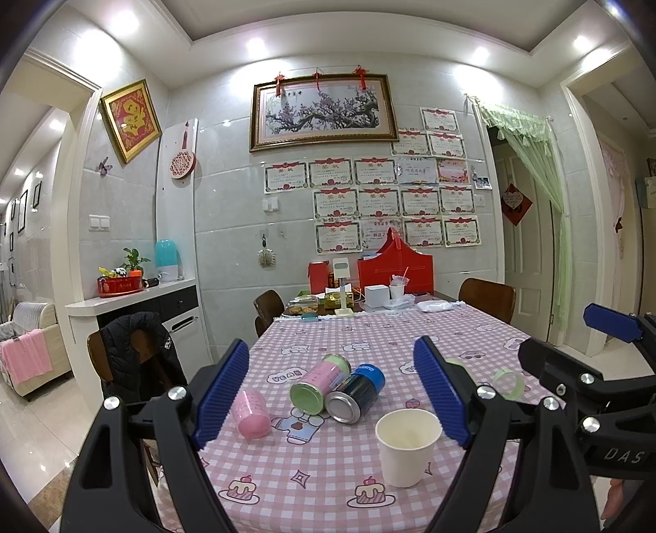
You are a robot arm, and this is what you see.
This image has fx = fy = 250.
Looking at this photo, what's the depth of pixel <304, 267>, in centimetres? Answer in JSON.
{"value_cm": 153.0}

What's the depth to pixel <495, 99>, in centimetres? Answer in JSON.
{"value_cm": 136.9}

Next, the distance between pixel <514, 365> and pixel <495, 99>. Give it in centimetres. Answer in JSON.
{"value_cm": 213.0}

